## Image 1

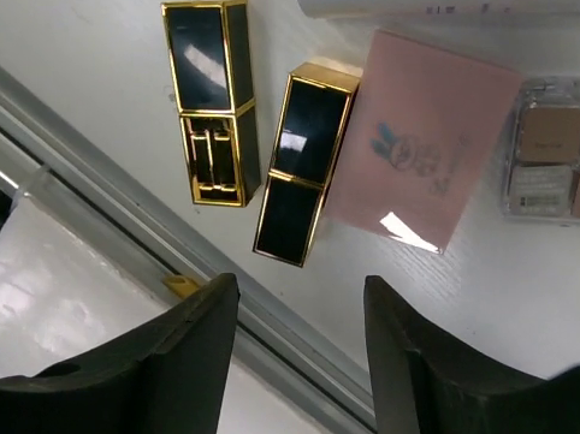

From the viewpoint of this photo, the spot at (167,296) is 9.4 in away.
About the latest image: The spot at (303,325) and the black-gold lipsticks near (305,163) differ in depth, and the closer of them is the black-gold lipsticks near (305,163).
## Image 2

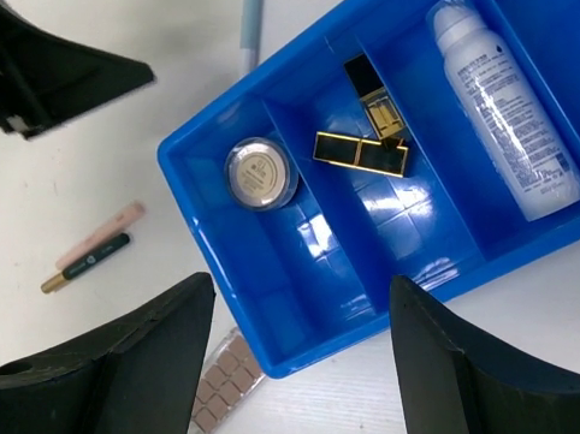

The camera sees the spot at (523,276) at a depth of 13.4 in.
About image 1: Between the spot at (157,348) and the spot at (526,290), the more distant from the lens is the spot at (526,290).
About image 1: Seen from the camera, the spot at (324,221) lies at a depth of 8.0 in.
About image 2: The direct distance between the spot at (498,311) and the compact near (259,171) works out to 8.6 in.
